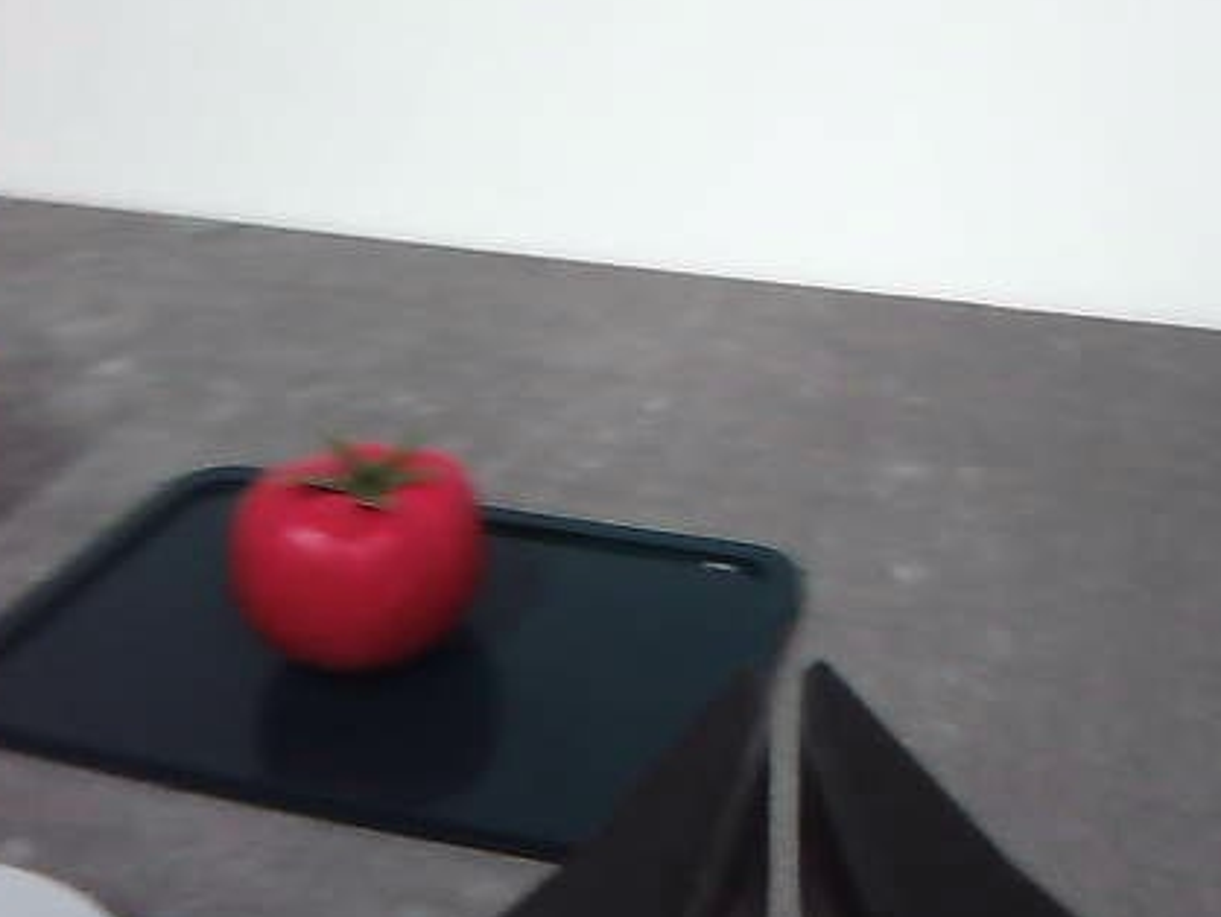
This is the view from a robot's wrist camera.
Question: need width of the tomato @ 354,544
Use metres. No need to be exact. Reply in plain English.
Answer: The estimated width of the tomato @ 354,544 is 0.08 m.

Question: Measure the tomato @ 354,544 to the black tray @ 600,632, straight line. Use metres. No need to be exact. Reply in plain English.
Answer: Taking depth into account, the tomato @ 354,544 and the black tray @ 600,632 are 0.10 m apart.

